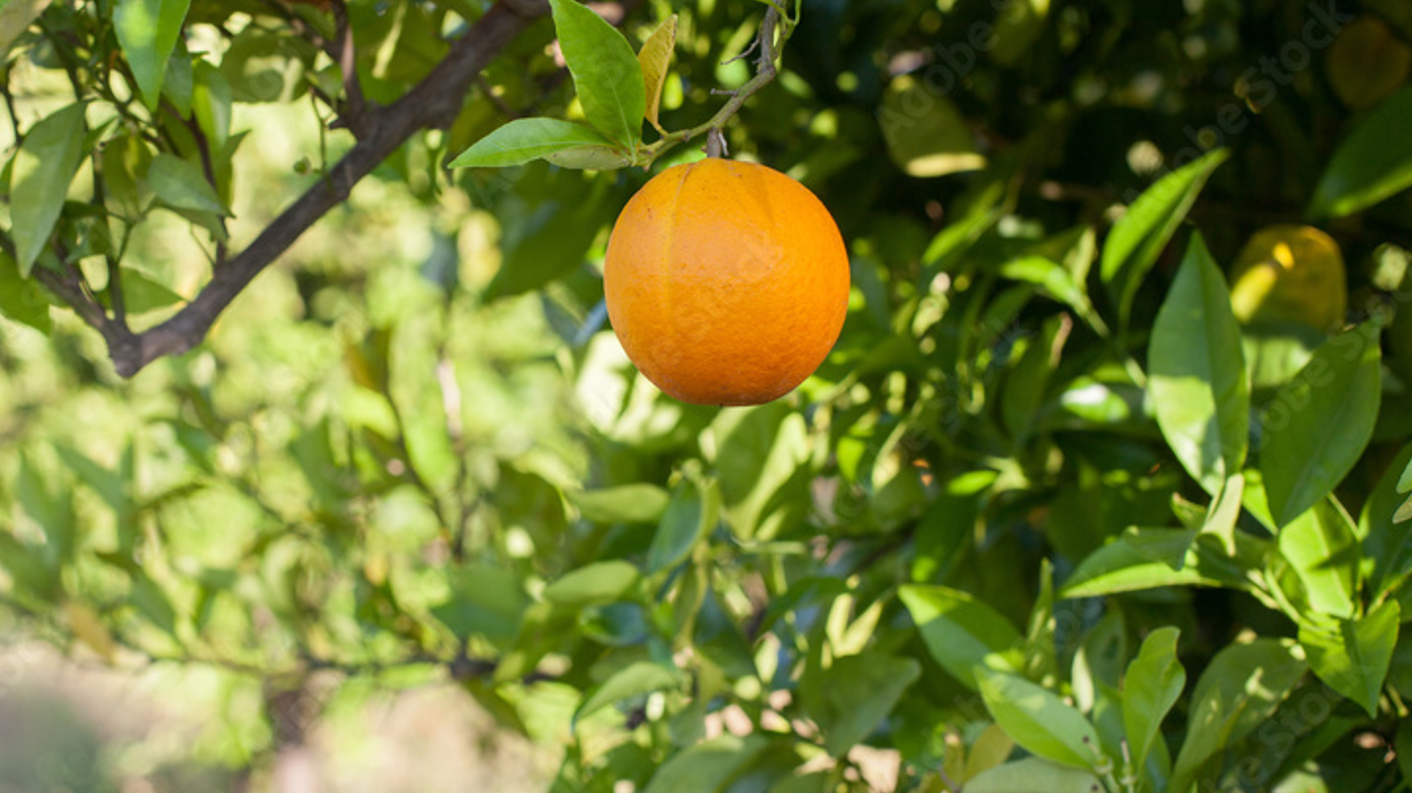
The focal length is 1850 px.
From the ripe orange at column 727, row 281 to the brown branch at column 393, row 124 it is 13cm.
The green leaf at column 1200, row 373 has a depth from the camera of 60cm.
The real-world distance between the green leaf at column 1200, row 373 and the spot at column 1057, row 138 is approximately 17cm.
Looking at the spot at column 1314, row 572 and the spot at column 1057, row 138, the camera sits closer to the spot at column 1314, row 572.
